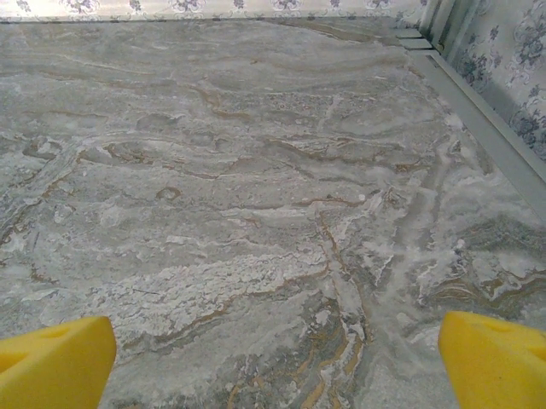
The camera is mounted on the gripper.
Question: Give me the depth of the spot at (450, 82). Use inches.
Answer: approximately 13.3 inches

Question: Give me the depth of the spot at (23, 390). Use inches.
Answer: approximately 2.5 inches

Question: Give me the depth of the spot at (18, 377). Use inches.
Answer: approximately 2.5 inches

Question: Give me the depth of the spot at (109, 249). Use inches.
Answer: approximately 7.3 inches

